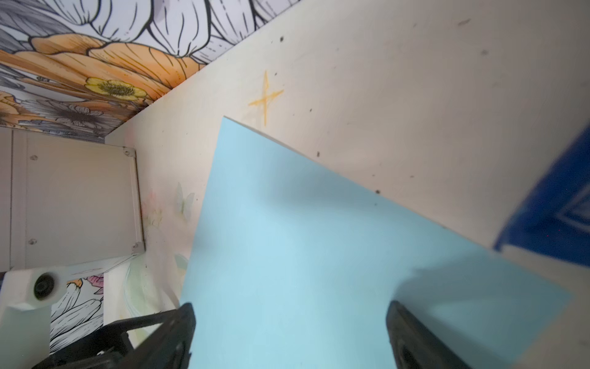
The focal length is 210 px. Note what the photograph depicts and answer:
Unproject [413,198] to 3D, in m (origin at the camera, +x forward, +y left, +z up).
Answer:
(0.099, -0.059, -0.003)

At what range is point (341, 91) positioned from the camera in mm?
122

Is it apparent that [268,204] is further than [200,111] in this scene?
No

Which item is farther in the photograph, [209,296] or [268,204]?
[209,296]

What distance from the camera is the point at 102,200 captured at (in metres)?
0.29

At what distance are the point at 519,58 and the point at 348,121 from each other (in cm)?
6.7

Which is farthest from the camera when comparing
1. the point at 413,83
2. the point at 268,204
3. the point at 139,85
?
the point at 139,85

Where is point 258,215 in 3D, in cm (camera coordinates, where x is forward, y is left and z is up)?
(16.4, 2.4, -1.7)

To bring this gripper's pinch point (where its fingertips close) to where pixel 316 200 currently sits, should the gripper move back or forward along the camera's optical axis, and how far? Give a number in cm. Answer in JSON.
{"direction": "forward", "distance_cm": 3.6}

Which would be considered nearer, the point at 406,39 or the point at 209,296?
the point at 406,39

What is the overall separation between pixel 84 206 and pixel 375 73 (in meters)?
0.37

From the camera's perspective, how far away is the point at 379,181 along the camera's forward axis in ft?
0.36

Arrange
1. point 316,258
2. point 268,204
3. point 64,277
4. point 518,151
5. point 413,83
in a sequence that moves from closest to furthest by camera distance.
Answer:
point 518,151, point 413,83, point 316,258, point 268,204, point 64,277

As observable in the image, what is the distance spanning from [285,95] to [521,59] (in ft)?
0.38

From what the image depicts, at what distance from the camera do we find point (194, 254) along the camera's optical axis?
0.23 metres

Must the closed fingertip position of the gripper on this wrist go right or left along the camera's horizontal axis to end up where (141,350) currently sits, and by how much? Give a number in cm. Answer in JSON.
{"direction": "left", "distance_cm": 4.9}

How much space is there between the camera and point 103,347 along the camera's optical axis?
216 millimetres

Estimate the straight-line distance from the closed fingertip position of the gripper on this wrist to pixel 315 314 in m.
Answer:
0.04

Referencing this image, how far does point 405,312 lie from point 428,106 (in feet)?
0.28

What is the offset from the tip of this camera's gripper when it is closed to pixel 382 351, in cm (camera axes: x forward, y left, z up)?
(1.1, -4.8, -2.6)

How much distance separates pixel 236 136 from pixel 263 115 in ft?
0.12

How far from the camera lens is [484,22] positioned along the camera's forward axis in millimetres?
84

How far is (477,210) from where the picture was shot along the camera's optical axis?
85 millimetres

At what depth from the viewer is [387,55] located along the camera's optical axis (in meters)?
0.11

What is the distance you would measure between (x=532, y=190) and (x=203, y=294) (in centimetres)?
24.8

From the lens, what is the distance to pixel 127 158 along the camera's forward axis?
333 millimetres

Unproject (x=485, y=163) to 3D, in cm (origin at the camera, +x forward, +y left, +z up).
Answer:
(8.3, -7.9, 1.1)
